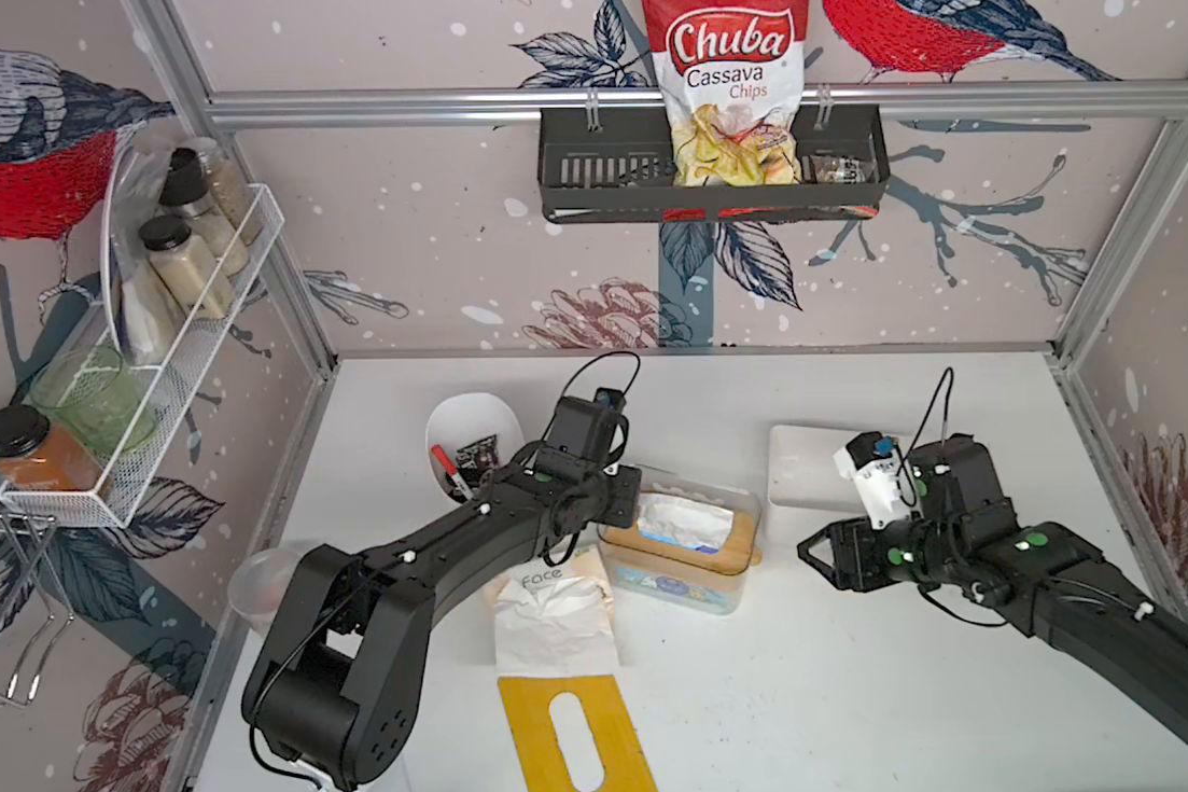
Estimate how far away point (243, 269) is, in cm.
87.6
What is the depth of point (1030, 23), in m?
0.92
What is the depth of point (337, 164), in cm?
104.3
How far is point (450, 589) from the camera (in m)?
0.55
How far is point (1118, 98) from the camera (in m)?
0.97
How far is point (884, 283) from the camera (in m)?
1.21
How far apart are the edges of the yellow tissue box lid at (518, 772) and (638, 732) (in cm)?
13.3
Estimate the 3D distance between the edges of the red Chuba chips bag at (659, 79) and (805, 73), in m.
0.16
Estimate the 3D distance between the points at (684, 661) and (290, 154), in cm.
81.1
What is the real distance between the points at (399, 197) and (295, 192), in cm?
13.6
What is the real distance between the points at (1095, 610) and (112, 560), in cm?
91.9
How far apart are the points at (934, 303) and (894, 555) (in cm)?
63.8
